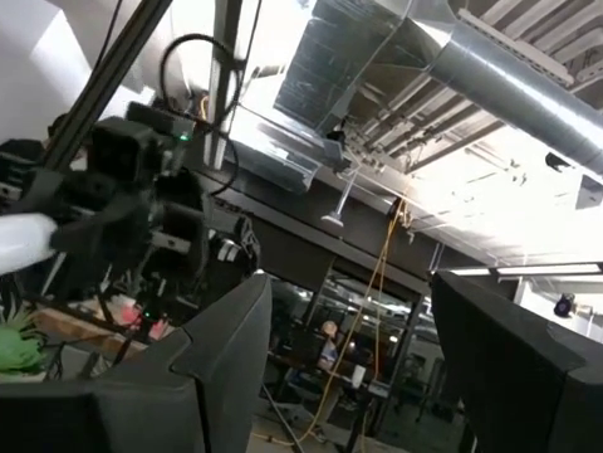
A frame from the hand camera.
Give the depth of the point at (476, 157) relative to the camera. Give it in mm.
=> The depth is 3374 mm.
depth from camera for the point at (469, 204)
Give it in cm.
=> It's roughly 400.3 cm from the lens.
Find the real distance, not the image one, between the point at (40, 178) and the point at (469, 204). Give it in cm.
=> ~414.1 cm
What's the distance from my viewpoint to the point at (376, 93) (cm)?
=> It's roughly 324.3 cm from the lens.
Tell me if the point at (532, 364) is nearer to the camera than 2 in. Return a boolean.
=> False
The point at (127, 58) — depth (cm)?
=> I'd say 75.6 cm.
